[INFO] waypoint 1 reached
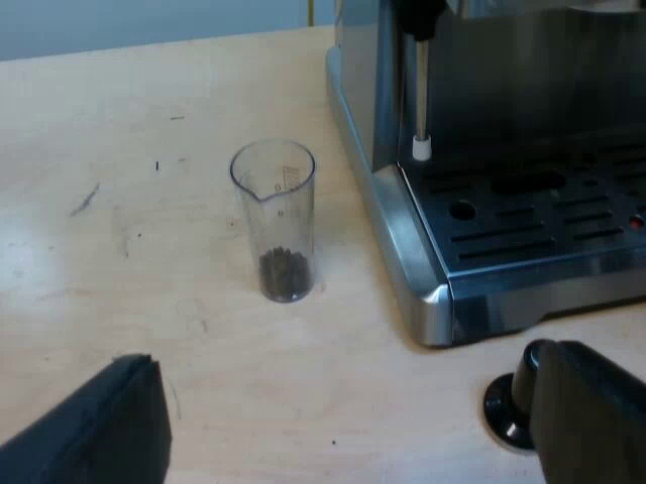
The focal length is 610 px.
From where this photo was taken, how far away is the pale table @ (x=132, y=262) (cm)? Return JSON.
{"result_cm": 46.9}
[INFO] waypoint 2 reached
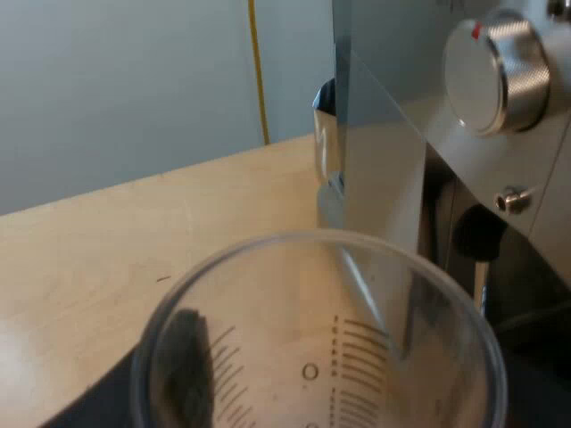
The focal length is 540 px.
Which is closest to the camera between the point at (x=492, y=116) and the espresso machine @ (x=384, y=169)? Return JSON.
{"result": "point at (x=492, y=116)"}
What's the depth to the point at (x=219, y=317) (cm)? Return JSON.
{"result_cm": 10.1}
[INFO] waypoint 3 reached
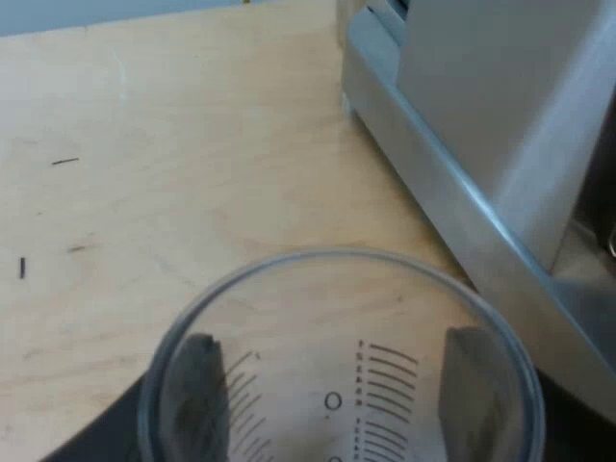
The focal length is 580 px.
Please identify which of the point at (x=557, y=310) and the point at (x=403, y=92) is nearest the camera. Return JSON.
{"result": "point at (x=557, y=310)"}
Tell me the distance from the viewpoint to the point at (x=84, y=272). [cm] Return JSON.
{"result_cm": 24.3}
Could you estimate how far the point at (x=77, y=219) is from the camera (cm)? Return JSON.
{"result_cm": 26.4}
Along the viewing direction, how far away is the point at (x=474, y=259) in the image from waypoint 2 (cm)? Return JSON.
{"result_cm": 25.9}
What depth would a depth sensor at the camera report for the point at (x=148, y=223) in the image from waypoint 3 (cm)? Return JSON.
{"result_cm": 26.3}
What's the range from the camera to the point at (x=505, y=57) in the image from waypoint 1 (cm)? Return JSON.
{"result_cm": 40.8}
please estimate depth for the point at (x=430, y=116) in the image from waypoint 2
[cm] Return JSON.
{"result_cm": 23.5}
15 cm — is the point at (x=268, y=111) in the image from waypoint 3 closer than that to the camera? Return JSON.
{"result": false}
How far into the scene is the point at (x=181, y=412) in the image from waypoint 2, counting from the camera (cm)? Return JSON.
{"result_cm": 9.8}
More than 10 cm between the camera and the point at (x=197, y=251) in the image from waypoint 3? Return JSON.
{"result": true}
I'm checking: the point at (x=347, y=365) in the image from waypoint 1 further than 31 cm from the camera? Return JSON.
{"result": true}
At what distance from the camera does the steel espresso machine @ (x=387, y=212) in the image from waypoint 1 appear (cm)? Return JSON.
{"result_cm": 42.9}
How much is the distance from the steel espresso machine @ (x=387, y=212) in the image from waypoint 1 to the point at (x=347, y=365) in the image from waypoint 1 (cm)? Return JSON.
{"result_cm": 11.0}
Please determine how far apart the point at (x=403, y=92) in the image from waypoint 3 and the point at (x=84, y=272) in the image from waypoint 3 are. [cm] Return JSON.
{"result_cm": 15.4}
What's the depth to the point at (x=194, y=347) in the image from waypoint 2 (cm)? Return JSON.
{"result_cm": 10.3}
